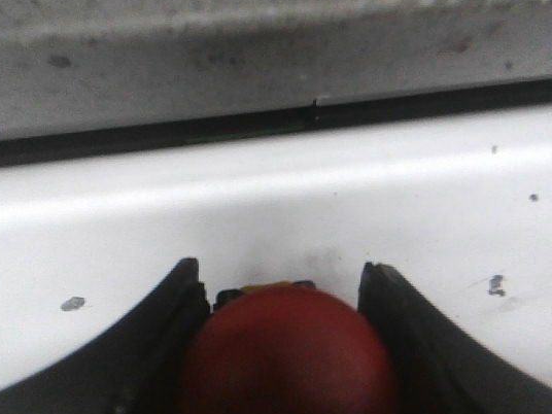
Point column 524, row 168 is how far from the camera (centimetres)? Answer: roughly 18.8 cm
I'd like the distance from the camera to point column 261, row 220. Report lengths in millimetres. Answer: roughly 182 mm
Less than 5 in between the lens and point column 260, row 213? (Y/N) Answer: N
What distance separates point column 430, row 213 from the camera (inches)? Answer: roughly 7.3 in
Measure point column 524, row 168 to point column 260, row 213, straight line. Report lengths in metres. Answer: roughly 0.101 m
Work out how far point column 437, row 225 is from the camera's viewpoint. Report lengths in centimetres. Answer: roughly 18.4 cm
